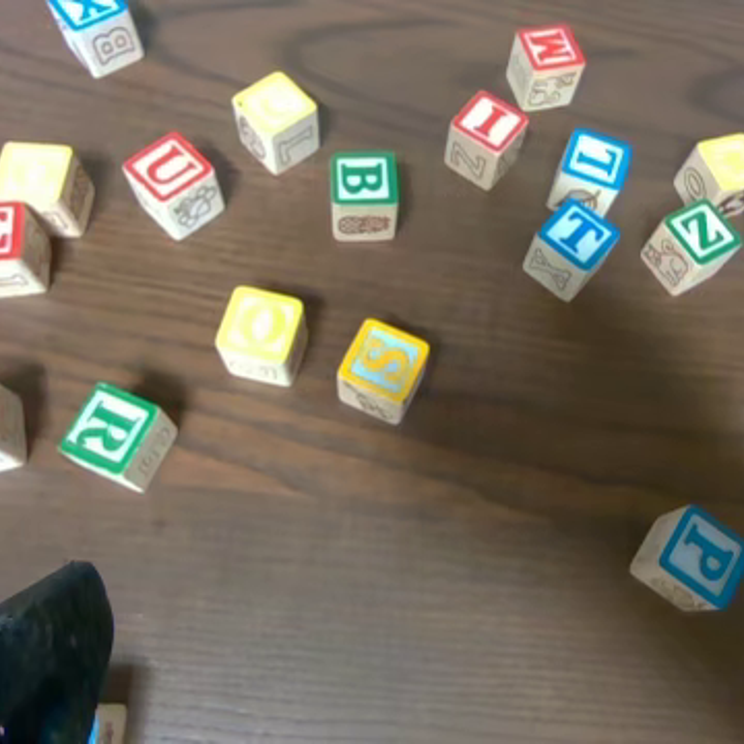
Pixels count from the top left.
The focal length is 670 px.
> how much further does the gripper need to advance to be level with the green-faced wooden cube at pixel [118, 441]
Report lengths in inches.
Around 5.8 in forward.
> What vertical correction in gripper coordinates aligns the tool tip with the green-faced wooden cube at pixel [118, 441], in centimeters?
You'd move 5.9 cm down.
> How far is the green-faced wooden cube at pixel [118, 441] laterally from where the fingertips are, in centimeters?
It's 12.1 cm to the left.
